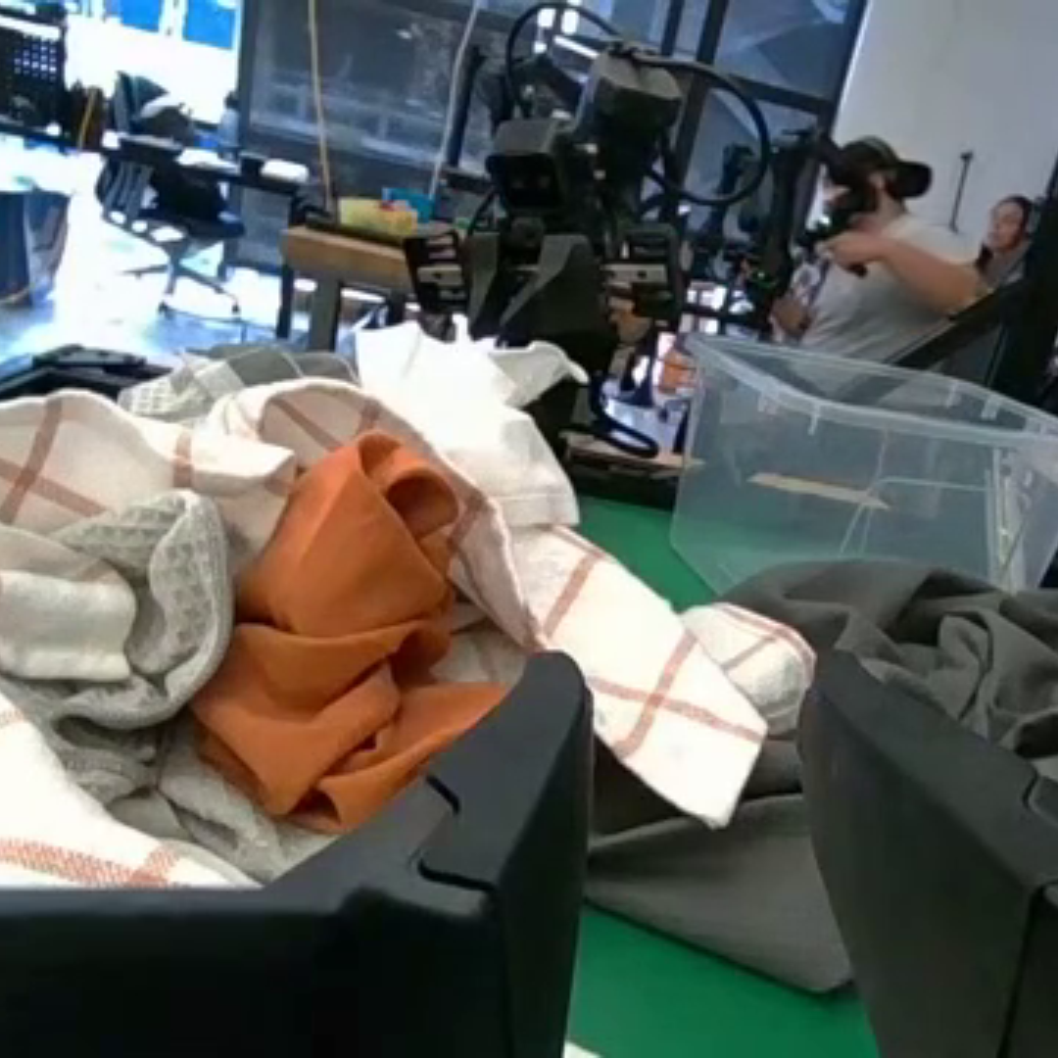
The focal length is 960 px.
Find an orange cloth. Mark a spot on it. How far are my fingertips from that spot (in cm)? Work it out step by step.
Where the fingertips would meet: pixel (690, 704), depth ≈ 11.0 cm
Orange cloth: pixel (330, 718), depth ≈ 33.5 cm
Forward = object depth - fingertip depth = 33.5 - 11.0 = 22.5 cm
Right of the fingertips ≈ -10.6 cm
Down from the fingertips ≈ 4.5 cm
Total distance = √(forward² + right² + down²) = √(22.5² + (-10.6)² + 4.5²) = 25.3 cm
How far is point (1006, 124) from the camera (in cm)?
388.1
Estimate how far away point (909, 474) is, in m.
0.63
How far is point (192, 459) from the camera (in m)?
0.34
